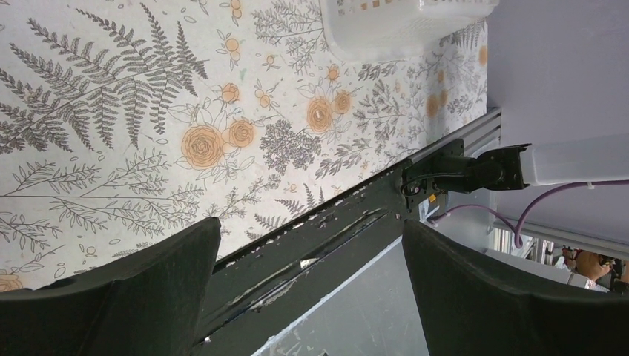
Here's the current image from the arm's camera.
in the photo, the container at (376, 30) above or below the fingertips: above
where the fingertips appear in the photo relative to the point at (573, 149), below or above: below
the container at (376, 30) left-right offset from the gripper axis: 70 mm right
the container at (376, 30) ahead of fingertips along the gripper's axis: 284 mm
